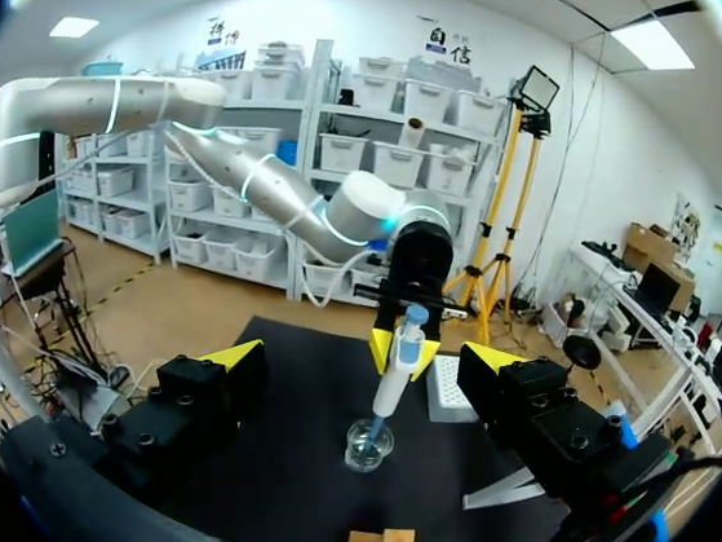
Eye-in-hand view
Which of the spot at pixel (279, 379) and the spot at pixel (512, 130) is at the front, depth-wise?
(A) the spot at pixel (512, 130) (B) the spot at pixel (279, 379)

(B) the spot at pixel (279, 379)

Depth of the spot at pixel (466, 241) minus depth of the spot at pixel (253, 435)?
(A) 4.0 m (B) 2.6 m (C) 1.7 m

(C) 1.7 m

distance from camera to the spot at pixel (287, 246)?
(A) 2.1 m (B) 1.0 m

(A) 2.1 m

